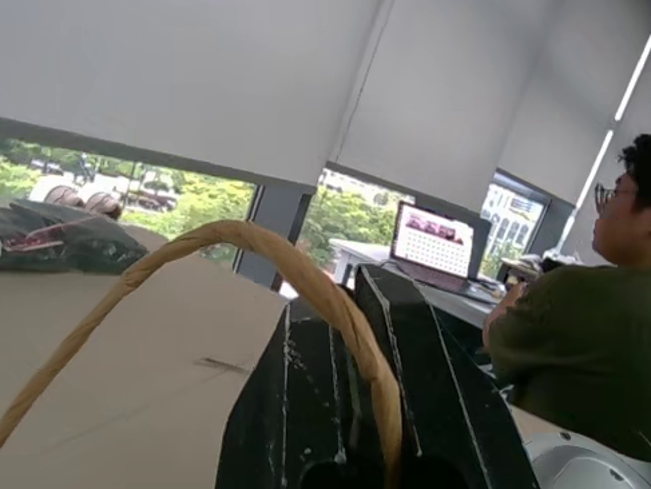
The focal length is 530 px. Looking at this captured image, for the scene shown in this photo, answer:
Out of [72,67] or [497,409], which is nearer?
[497,409]

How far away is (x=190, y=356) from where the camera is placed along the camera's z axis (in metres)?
0.459

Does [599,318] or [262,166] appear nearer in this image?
[599,318]

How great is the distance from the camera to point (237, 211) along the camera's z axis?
1.661 m

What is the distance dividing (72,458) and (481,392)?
0.930 feet

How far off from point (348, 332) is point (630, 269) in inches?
38.67

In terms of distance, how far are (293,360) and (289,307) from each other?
0.040 ft

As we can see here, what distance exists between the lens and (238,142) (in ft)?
3.798

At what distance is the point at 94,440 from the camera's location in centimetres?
30.0

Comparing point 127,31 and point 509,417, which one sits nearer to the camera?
point 509,417

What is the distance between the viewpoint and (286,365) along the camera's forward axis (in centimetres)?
6.5

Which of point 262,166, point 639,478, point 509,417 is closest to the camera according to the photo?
point 509,417

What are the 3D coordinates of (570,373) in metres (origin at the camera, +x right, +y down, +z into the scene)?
(0.412, 0.218, 0.891)

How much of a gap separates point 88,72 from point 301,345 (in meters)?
0.873

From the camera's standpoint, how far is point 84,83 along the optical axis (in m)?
0.810

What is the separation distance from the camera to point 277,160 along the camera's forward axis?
129.8 cm

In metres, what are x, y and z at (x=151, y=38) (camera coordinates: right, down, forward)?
(-0.295, -0.353, 0.891)

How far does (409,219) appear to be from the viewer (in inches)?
63.01

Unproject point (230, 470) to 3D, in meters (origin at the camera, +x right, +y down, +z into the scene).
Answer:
(-0.010, 0.025, 0.057)

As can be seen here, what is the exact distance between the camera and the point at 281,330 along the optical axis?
71mm

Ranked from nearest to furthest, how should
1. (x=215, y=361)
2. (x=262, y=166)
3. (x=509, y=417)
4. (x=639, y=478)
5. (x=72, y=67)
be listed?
1. (x=509, y=417)
2. (x=639, y=478)
3. (x=215, y=361)
4. (x=72, y=67)
5. (x=262, y=166)

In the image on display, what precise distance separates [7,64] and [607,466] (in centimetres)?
80.2
